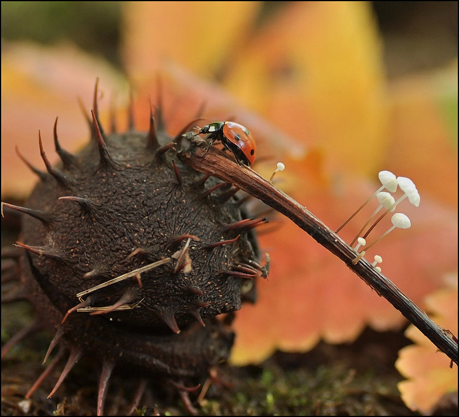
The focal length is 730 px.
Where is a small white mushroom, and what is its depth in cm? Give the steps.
Position in the image: (386, 184)
Endpoints: (336, 232), (393, 174)
Apparent size = sqrt((393 - 336)^2 + (232 - 174)^2) = 81 px
Actual size ≈ 1.0 cm
Distance = focal length * actual size / apparent size = 730 * 1.0 / 81 = 9.0 cm
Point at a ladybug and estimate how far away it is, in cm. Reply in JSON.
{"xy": [232, 139], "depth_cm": 9.2}
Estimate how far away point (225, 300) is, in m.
0.095
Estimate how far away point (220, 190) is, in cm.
9.8
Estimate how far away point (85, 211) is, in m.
0.093
